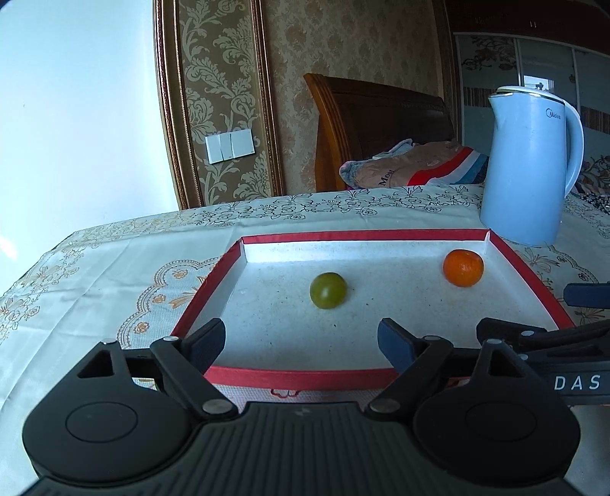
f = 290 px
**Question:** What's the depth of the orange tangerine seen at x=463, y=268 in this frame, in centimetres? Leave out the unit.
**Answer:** 24.7

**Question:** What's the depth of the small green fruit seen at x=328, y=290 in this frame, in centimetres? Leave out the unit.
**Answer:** 24.6

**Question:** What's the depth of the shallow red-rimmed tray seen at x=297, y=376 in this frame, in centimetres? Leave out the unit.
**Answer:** 16.7

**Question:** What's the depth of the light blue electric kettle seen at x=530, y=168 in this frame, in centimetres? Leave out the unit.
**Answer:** 28.9

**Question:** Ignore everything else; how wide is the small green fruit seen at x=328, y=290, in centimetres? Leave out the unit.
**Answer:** 3.4

